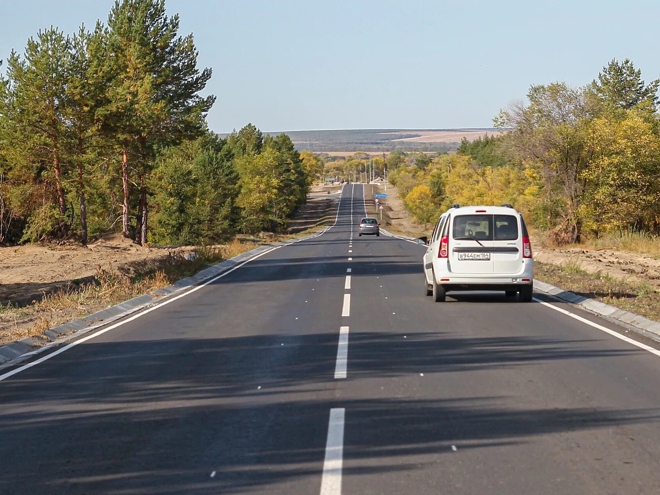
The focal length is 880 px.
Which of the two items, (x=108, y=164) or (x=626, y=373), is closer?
(x=626, y=373)

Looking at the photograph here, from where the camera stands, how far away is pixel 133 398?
899 centimetres

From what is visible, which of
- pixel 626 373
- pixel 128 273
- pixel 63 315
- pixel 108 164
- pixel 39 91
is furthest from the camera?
pixel 108 164

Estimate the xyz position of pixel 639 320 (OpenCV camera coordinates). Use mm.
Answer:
(5222, 1232, 14651)

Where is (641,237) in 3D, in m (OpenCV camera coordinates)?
(14.78, -0.50, 41.24)

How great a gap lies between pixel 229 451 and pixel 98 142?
36399 millimetres

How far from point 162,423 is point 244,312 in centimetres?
911

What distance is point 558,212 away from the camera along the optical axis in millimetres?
49387

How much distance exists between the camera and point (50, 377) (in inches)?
410

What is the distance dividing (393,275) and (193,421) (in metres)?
18.0

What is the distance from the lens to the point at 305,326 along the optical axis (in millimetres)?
14477

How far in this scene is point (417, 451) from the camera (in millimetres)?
6687

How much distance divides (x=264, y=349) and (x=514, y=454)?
597cm

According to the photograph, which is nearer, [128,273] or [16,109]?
[128,273]

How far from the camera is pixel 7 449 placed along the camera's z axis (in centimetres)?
710

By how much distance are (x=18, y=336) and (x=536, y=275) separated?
15.4m

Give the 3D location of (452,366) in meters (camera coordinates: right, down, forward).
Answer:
(1.45, 1.41, 10.41)

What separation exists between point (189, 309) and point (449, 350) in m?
7.57

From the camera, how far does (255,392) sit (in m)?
9.14

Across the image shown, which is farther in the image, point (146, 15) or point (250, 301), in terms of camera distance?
point (146, 15)

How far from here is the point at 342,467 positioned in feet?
20.5

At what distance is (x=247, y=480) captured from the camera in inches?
238

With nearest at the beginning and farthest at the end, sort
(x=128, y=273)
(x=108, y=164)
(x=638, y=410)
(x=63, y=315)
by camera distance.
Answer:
(x=638, y=410), (x=63, y=315), (x=128, y=273), (x=108, y=164)
